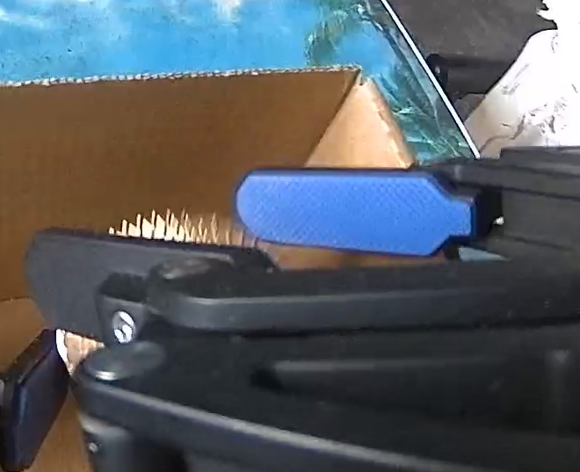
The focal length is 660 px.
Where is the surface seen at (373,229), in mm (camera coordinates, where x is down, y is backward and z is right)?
(-1, -145, 19)

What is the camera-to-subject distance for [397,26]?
39.1cm

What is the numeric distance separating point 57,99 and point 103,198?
0.155 feet

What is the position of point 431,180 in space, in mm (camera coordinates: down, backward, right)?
(-11, -134, 30)

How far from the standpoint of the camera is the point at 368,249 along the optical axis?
0.148 meters

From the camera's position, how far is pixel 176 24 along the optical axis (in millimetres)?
323

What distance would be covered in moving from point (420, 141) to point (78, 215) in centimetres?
21.1

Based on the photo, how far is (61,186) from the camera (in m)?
0.174

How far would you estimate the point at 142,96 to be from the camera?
15.3 cm

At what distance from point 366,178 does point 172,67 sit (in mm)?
193

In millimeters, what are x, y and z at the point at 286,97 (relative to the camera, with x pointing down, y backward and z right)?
(-37, -174, 0)

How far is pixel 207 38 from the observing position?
1.070 feet

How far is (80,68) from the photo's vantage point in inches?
11.25

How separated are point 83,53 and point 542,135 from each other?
366 mm

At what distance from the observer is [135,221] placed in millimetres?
203

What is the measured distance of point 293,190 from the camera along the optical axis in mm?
155
